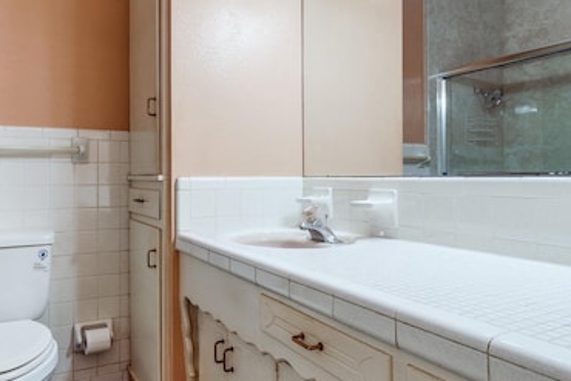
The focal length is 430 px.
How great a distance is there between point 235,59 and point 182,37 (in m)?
0.23

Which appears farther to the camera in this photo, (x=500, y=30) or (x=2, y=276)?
(x=2, y=276)

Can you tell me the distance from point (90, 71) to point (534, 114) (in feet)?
5.75

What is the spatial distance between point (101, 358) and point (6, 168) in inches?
38.4

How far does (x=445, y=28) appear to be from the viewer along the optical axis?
4.65 feet

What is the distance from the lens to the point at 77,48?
6.17ft

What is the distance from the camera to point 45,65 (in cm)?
181

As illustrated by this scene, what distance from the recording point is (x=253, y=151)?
1.74 meters

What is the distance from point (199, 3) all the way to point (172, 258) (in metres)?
0.96

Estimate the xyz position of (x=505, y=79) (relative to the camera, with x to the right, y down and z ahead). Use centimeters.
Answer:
(58, -31, 125)

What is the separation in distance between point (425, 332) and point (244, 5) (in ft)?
4.75

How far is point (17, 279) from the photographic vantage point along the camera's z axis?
1.62 m

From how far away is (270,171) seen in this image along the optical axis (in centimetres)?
179

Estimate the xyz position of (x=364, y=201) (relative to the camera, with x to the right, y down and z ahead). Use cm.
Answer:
(27, 3, 156)

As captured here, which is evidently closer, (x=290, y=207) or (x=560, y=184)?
(x=560, y=184)

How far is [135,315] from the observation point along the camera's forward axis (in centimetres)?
193

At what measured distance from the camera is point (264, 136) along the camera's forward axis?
5.79 feet

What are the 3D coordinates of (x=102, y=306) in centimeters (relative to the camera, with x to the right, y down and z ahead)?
(-87, 54, 197)

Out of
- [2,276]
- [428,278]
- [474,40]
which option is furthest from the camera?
[2,276]

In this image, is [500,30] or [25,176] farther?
[25,176]

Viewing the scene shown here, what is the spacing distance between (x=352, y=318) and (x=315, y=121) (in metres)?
1.16

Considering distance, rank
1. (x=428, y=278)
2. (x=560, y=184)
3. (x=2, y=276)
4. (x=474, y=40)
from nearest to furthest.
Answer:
1. (x=428, y=278)
2. (x=560, y=184)
3. (x=474, y=40)
4. (x=2, y=276)

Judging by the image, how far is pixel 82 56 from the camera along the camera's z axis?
74.5 inches
